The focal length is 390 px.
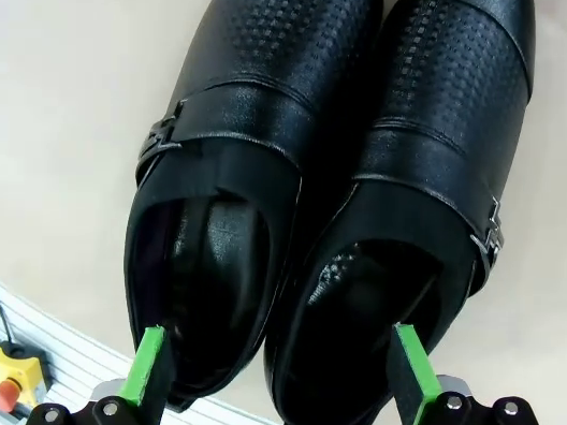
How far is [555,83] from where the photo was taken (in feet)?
0.58

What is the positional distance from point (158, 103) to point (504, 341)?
26.8cm

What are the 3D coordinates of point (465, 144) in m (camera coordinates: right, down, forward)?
(0.064, -0.025, 0.126)

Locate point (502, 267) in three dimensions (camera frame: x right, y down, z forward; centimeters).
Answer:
(13.4, 3.2, 21.0)

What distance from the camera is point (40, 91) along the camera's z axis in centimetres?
22.6

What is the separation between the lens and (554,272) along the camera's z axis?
0.20 metres

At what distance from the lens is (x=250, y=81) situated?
0.13 metres

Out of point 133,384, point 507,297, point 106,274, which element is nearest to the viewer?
point 133,384

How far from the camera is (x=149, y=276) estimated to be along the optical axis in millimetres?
146

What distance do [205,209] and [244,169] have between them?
0.083 ft

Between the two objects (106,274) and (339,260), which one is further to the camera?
(106,274)

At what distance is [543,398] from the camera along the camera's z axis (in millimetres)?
227

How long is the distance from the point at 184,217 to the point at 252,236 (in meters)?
0.03

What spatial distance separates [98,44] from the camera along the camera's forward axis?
21.2 centimetres

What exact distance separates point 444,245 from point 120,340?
0.24 m

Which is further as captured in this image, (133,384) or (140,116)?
(140,116)

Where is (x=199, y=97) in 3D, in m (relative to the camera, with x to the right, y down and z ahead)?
(-0.031, -0.043, 0.137)

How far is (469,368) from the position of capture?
229 millimetres

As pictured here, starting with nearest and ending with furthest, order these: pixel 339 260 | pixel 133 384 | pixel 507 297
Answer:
pixel 133 384
pixel 339 260
pixel 507 297

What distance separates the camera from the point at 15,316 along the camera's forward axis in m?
0.46

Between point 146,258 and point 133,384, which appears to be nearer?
point 133,384

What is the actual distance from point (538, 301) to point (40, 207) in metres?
0.35

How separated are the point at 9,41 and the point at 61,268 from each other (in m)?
0.18
